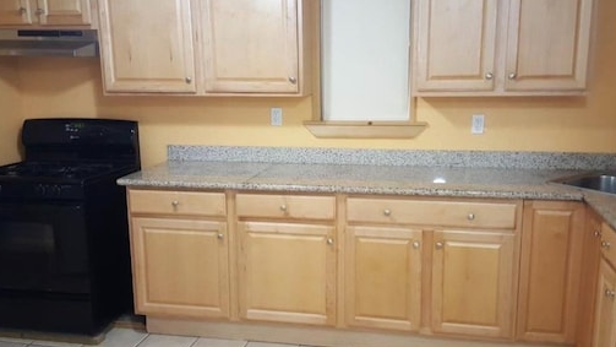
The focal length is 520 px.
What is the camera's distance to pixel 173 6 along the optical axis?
2.77m

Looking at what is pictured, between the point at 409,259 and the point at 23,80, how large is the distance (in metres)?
2.64

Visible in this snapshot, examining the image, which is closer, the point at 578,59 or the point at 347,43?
the point at 578,59

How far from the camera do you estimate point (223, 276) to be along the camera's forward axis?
2.79 metres

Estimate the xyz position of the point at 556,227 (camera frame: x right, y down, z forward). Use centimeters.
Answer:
(114, 25, 236)

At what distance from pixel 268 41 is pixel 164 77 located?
0.62 meters

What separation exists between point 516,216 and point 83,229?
216 cm

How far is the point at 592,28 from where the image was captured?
247cm

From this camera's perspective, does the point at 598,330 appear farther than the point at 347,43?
No

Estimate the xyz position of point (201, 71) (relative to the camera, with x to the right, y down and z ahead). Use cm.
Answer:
(-58, -55, 283)

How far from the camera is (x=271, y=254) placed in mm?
2713

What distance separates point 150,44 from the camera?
2.83 metres

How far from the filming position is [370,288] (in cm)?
263

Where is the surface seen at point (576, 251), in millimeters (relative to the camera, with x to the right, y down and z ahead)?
(1233, 360, 2361)

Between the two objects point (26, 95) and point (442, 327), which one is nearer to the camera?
point (442, 327)

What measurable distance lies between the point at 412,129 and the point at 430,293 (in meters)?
0.92

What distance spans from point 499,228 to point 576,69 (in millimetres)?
863

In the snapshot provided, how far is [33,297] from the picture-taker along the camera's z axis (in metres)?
2.90

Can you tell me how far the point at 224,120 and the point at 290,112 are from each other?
0.42 meters

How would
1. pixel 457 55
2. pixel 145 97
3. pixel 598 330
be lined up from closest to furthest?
pixel 598 330 < pixel 457 55 < pixel 145 97

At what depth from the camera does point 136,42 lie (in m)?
2.84

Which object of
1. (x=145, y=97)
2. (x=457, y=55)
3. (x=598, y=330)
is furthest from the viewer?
(x=145, y=97)

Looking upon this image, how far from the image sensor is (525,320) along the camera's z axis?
2.48 m
